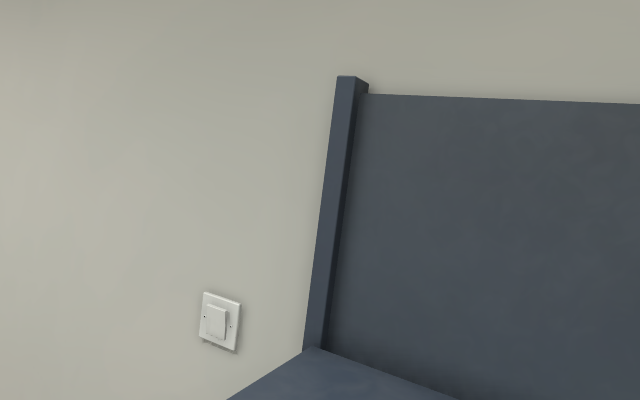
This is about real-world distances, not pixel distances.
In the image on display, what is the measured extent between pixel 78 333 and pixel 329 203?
74.7 centimetres

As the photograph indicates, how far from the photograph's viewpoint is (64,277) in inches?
39.73

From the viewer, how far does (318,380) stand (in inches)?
20.62

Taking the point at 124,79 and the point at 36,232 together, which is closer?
the point at 124,79

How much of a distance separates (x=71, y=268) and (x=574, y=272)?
100.4 cm

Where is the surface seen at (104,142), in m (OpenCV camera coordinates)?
(-0.466, -0.124, 0.930)

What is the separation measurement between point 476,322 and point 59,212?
0.95 metres

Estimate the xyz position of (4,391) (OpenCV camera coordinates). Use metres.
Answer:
(-0.843, 0.512, 1.150)

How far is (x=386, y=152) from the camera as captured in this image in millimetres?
584

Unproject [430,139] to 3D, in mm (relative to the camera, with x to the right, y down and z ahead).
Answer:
(142, -78, 555)

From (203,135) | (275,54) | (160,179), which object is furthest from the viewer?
(160,179)

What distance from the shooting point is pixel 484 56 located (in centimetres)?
55.5

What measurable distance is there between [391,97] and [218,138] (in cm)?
34.1

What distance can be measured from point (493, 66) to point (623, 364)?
14.65 inches

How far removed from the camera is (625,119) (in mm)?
455

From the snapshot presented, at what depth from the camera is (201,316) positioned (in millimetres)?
789

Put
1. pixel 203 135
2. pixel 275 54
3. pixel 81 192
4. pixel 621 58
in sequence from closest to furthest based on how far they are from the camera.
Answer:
pixel 621 58, pixel 275 54, pixel 203 135, pixel 81 192

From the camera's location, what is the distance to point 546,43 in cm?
52.0

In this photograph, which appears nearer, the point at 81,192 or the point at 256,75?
the point at 256,75

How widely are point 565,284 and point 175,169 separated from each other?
66.9cm

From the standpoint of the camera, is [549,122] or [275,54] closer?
[549,122]

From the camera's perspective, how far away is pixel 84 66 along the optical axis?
3.146 ft

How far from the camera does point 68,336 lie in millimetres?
1005
